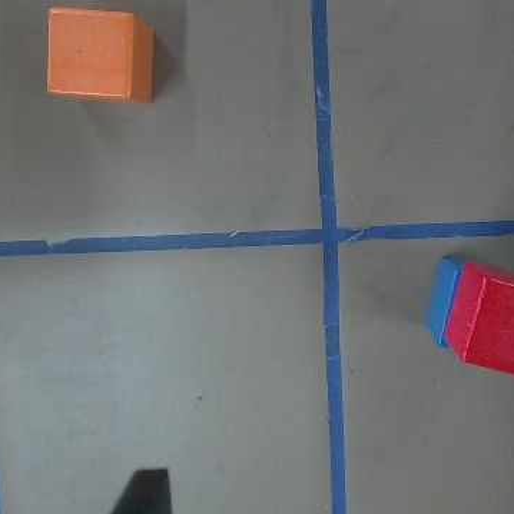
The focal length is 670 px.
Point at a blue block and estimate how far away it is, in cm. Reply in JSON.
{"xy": [448, 268], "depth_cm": 41.8}
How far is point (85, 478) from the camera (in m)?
0.466
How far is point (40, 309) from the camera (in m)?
0.451
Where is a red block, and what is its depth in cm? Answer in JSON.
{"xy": [506, 322], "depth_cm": 35.7}
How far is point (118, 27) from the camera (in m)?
0.380
